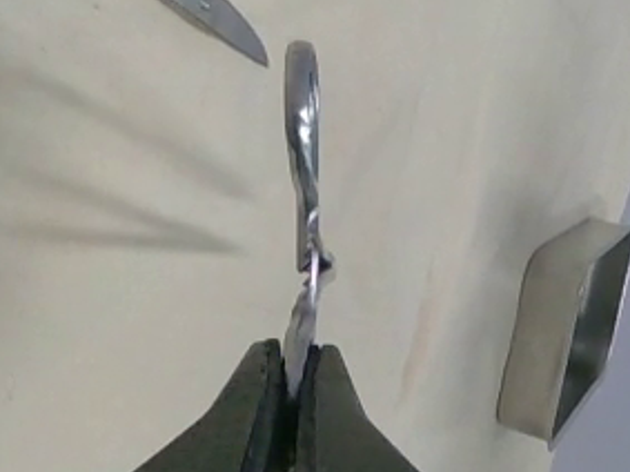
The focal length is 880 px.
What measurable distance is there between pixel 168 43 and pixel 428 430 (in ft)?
1.134

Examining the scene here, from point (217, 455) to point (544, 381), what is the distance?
1.949 ft

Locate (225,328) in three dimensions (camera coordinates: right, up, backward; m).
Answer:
(-0.029, -0.031, -0.291)

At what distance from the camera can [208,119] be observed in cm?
25.5

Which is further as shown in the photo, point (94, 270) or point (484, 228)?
point (484, 228)

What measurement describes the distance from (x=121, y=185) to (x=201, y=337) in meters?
0.069

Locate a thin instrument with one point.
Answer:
(303, 139)

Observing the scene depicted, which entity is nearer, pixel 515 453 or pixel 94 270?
pixel 94 270

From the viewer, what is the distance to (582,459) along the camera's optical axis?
38.47 inches

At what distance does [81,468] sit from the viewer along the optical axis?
241 mm

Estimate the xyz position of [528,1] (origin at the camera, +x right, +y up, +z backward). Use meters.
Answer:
(0.120, 0.131, -0.491)

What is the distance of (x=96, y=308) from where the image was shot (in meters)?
0.232

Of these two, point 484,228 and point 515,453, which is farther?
point 515,453

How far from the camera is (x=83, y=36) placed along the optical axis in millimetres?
206

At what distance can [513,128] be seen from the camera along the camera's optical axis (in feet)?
1.716

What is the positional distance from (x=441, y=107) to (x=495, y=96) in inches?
3.10

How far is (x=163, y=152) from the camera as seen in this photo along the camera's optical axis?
24.1cm

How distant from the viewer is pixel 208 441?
0.097m
